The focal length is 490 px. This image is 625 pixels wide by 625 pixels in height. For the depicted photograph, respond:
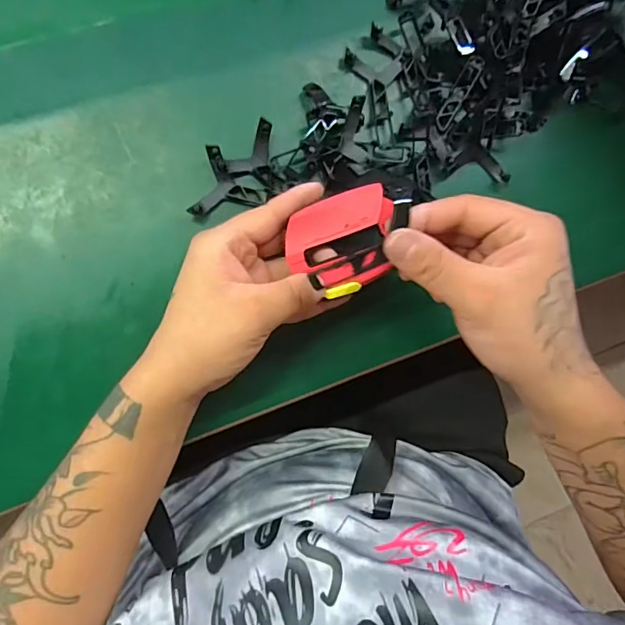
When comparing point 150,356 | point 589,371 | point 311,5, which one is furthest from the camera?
point 311,5

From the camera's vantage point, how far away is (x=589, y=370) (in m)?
0.268

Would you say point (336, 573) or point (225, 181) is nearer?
point (336, 573)

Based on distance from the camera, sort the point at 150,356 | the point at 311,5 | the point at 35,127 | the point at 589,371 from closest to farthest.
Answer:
the point at 589,371 < the point at 150,356 < the point at 35,127 < the point at 311,5

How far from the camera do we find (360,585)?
0.287 m

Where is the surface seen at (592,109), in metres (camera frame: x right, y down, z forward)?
(0.226, -0.164, 0.395)

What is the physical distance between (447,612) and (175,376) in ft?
0.653

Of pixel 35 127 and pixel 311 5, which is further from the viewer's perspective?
pixel 311 5

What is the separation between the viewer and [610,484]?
11.28 inches

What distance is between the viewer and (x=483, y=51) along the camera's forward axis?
1.213ft

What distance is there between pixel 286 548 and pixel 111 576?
0.369 ft

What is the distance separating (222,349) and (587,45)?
351 millimetres

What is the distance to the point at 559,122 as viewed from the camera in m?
0.396

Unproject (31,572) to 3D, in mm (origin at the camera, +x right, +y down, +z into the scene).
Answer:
(-161, 149, 280)

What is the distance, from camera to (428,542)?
31.7 cm

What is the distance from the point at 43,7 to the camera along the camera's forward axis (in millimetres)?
345

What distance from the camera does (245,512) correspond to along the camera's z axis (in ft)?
1.212

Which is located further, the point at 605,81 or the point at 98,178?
the point at 605,81

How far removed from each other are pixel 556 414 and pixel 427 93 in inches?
9.79

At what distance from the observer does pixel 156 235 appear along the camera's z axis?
0.353 m

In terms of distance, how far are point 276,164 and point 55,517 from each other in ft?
0.868

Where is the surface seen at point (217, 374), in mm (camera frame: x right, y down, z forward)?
(-56, 37, 292)

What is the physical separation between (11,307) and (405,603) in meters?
0.314
